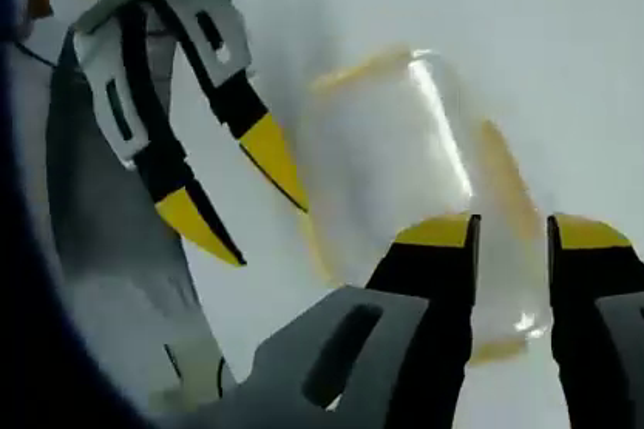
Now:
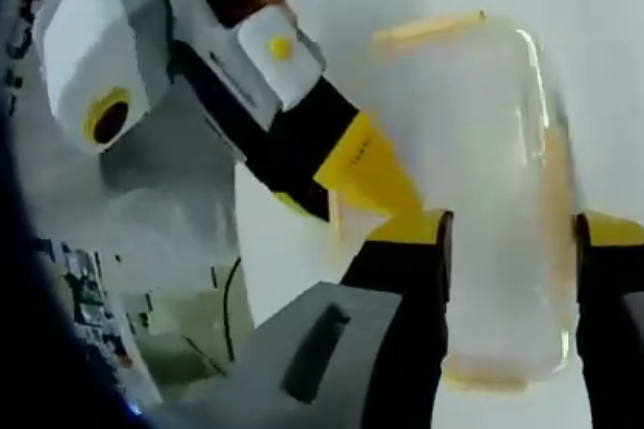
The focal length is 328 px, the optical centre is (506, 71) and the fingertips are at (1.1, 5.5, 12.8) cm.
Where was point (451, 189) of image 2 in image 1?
[409, 212]
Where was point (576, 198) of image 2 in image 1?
[524, 199]
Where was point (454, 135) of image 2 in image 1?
[400, 162]
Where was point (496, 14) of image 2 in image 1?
[411, 45]
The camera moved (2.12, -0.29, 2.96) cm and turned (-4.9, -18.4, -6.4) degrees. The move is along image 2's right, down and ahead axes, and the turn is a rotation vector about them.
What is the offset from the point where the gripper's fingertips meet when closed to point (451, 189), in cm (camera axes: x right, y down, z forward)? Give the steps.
In image 1: (409, 212)
Lens distortion: too large to triangulate
Depth by eye ≈ 20.2 cm
Right of the camera ≈ -3.6 cm
Down from the camera ≈ 7.7 cm
From the fingertips = (right, down, depth) - fingertips = (-3.6, 7.7, 20.2) - (1.1, 5.5, 12.8) = (-4.7, 2.2, 7.4) cm
If I closed now, would that point be between the fingertips? no
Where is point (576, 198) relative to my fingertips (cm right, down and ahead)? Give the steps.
In image 1: (524, 199)
Lens distortion: too large to triangulate
Depth by eye ≈ 18.4 cm
Right of the camera ≈ 4.2 cm
Down from the camera ≈ 7.6 cm
From the fingertips = (right, down, depth) - fingertips = (4.2, 7.6, 18.4) - (1.1, 5.5, 12.8) = (3.1, 2.1, 5.6) cm
If I closed now, would that point be between the fingertips? no
